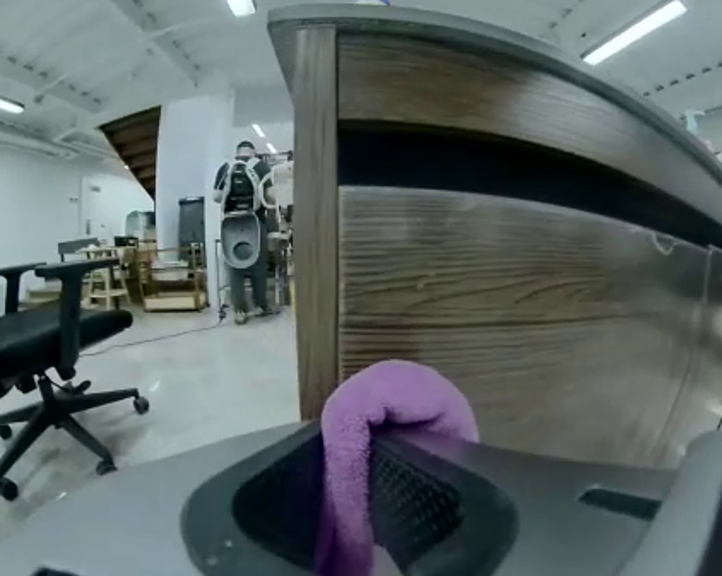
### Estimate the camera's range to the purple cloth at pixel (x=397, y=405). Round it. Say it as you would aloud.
nine centimetres

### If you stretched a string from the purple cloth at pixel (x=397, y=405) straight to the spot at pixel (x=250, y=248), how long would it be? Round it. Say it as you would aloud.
two hundred seven centimetres

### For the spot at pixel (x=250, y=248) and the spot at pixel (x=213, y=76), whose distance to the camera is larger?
the spot at pixel (x=213, y=76)

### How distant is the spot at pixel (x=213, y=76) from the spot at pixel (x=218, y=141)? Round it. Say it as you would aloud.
ninety centimetres

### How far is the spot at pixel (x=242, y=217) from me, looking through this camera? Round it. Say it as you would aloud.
one hundred eighty-seven centimetres

